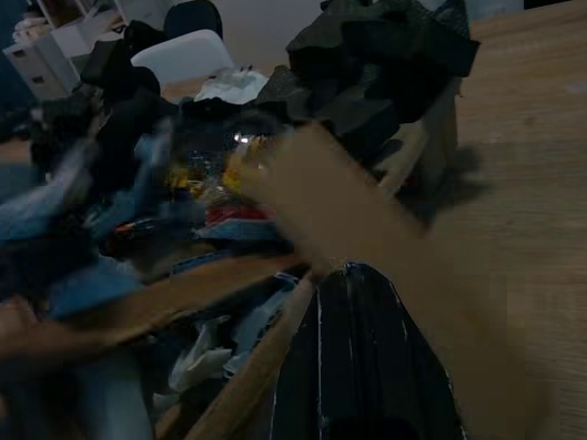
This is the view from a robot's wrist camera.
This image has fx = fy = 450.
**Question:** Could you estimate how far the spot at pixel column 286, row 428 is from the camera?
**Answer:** 6.7 cm.

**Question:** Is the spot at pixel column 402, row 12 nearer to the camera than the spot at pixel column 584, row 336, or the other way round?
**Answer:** The spot at pixel column 584, row 336.

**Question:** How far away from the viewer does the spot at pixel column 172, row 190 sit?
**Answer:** 23.8 cm.

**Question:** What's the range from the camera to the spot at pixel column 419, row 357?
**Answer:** 7.6 cm.

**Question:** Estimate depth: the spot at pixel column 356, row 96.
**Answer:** 23.4 cm.

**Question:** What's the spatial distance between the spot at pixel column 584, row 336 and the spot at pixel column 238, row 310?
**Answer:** 14.0 cm.

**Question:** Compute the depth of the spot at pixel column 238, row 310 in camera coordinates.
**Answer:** 18.5 cm.

